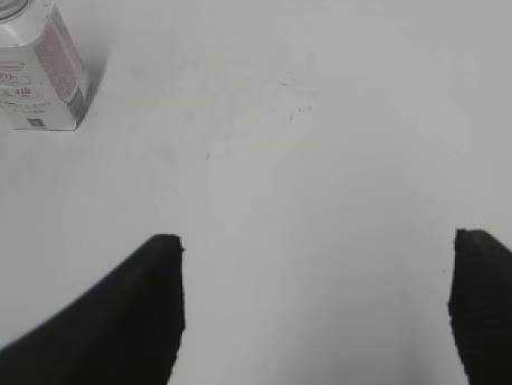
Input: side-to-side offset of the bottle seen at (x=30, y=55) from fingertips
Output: Left by 194 millimetres.
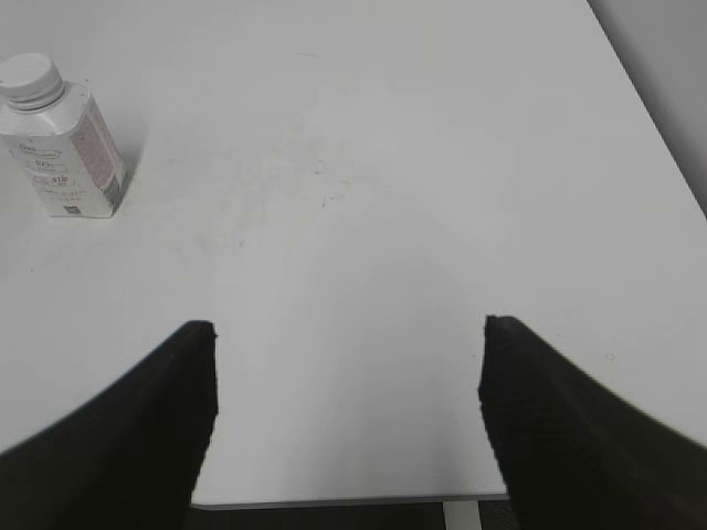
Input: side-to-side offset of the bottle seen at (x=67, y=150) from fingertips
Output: Left by 196 millimetres.
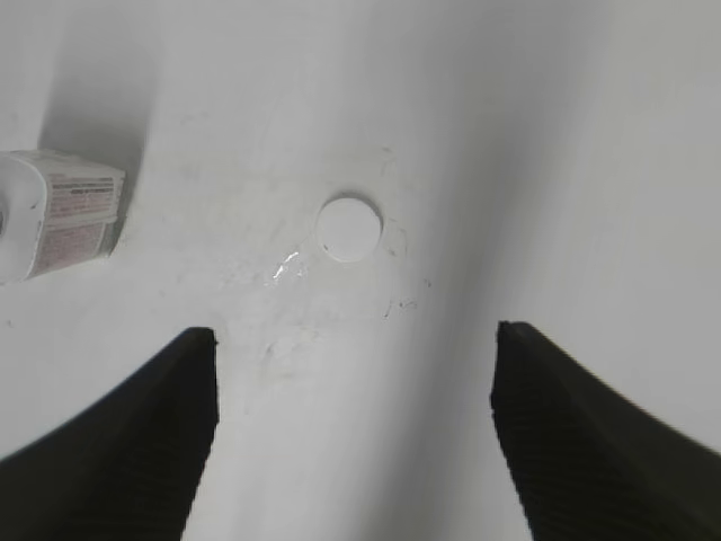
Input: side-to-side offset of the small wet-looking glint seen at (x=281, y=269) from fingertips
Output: Left by 43 millimetres.
